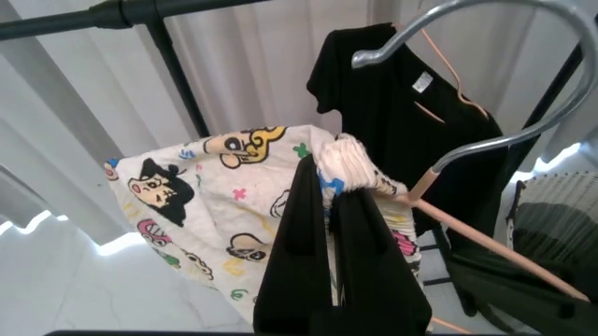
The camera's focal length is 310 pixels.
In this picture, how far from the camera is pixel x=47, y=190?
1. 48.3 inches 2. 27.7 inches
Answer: 1
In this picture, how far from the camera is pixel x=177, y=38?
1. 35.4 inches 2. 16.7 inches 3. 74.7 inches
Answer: 1
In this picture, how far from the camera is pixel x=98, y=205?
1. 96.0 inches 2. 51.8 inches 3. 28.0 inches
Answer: 2
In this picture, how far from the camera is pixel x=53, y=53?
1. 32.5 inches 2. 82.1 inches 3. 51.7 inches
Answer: 1
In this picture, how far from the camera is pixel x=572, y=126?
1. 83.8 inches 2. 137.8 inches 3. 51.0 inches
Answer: 3
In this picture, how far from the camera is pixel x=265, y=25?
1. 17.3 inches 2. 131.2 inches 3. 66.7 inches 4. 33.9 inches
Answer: 4
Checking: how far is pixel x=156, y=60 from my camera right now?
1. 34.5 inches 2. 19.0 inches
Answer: 1
